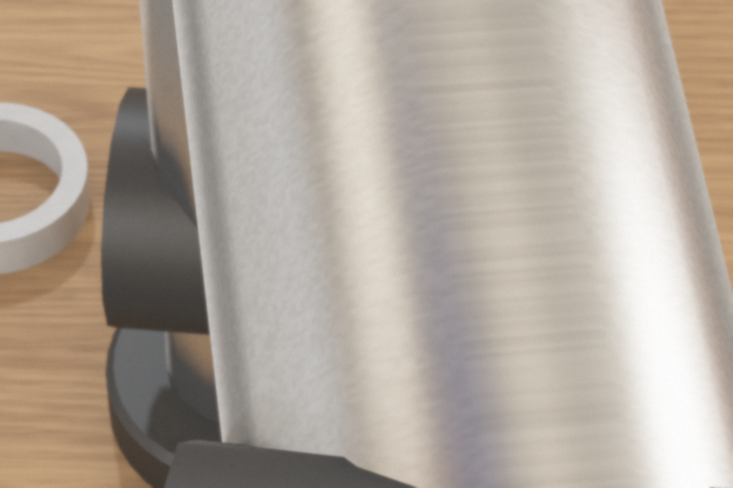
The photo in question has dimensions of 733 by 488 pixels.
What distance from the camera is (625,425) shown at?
0.293 m

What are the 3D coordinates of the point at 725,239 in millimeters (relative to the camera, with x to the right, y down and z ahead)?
(189, -2, 1130)

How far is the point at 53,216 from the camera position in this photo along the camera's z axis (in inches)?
43.07

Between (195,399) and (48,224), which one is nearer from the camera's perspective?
(195,399)

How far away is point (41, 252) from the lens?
43.30 inches

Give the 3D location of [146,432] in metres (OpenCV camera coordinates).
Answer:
(-0.101, 0.087, 0.991)

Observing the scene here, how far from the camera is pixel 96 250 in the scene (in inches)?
43.76

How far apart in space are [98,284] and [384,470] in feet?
2.675

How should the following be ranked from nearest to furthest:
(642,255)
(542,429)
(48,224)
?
(542,429), (642,255), (48,224)

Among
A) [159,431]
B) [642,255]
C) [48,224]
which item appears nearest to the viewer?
[642,255]

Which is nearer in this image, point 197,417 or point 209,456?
point 209,456

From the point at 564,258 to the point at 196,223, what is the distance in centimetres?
59.8

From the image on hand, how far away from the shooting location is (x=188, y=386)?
991mm

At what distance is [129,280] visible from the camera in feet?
2.975

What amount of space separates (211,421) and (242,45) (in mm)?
670

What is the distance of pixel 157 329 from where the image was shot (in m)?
0.933

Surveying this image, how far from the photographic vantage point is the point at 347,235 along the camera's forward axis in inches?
12.21

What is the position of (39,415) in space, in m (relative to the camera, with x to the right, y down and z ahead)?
(-0.158, 0.083, 1.039)

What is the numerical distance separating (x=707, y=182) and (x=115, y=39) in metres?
0.342

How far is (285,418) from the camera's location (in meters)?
0.308

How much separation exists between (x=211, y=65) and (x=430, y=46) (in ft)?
0.135

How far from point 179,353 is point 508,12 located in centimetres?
66.9
